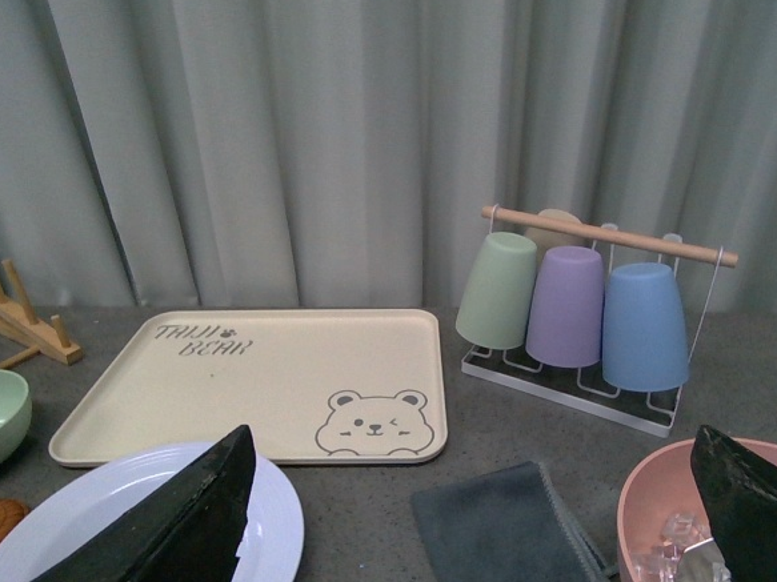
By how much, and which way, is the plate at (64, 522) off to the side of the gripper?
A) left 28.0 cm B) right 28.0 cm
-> A
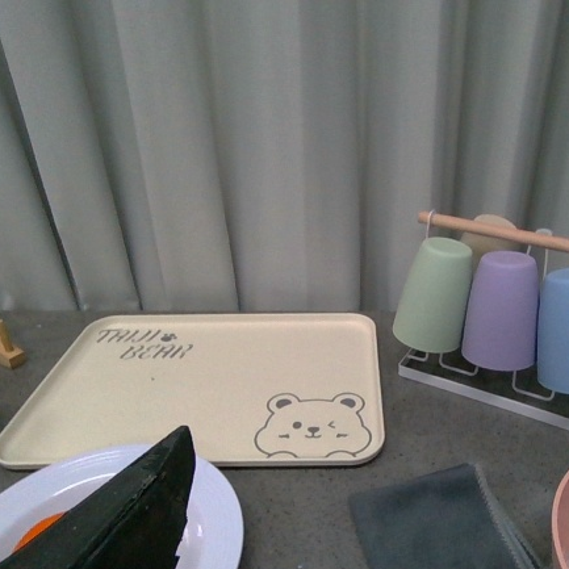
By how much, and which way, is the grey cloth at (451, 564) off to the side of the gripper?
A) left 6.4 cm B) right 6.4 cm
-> B
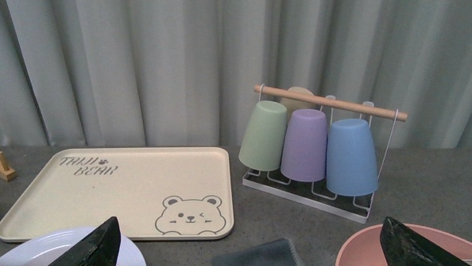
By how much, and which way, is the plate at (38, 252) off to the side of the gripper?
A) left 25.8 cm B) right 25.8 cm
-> A
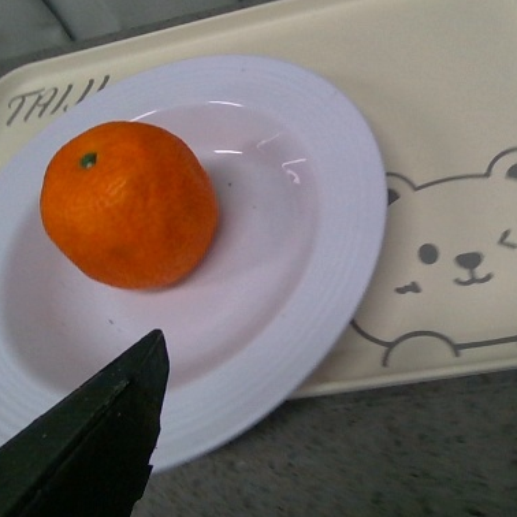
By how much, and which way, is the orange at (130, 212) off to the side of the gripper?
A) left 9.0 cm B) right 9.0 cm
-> A
